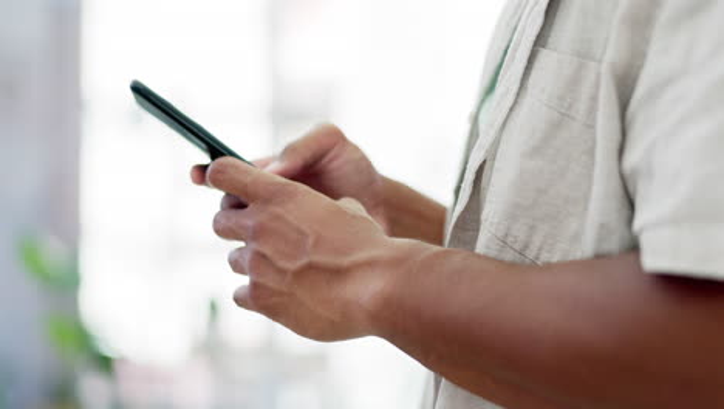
### What is the distance between the camera and the black smartphone?
a: 96 centimeters b: 45 centimeters
a: 96 centimeters

### Estimate how far from the lens the shirt pocket is.
a: 119 centimeters b: 80 centimeters
b: 80 centimeters

### Which of these is closer to the viewer: pixel (x=610, y=75) or pixel (x=265, y=292)?
a: pixel (x=610, y=75) b: pixel (x=265, y=292)
a: pixel (x=610, y=75)

### the depth at pixel (x=355, y=281)?
a: 83 centimeters b: 124 centimeters c: 55 centimeters d: 37 centimeters
a: 83 centimeters

